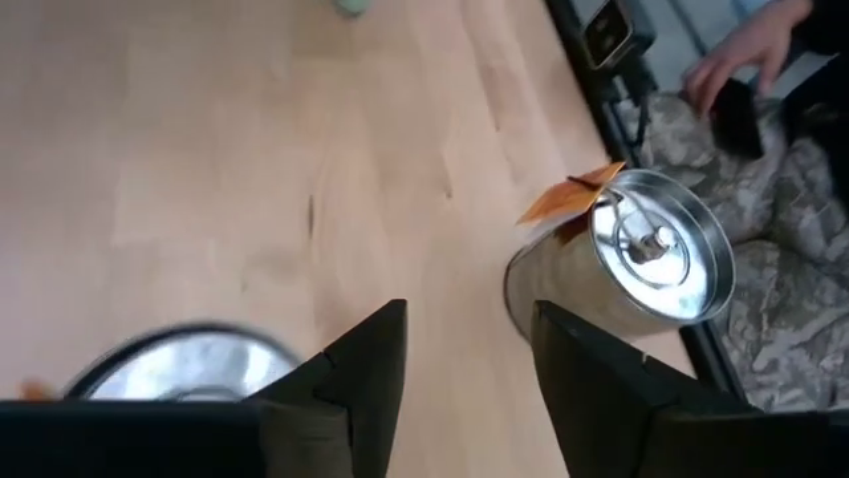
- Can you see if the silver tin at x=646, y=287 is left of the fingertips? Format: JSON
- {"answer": false}
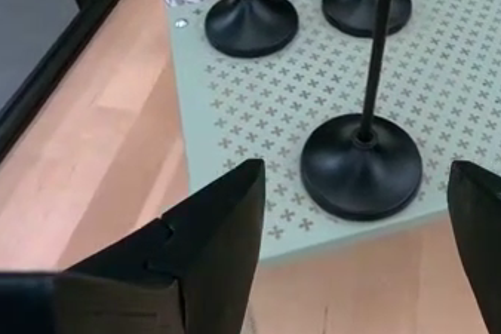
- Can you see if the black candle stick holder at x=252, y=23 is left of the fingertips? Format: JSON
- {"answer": true}
